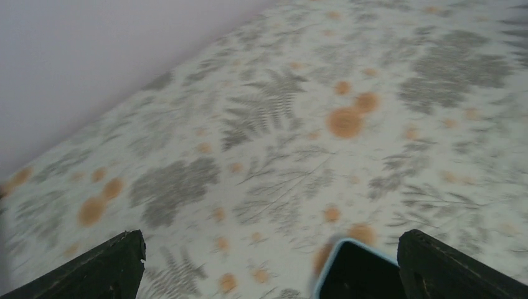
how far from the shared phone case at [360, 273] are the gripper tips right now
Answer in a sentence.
The gap from the gripper tips to the shared phone case at [360, 273] is around 8.3 in.

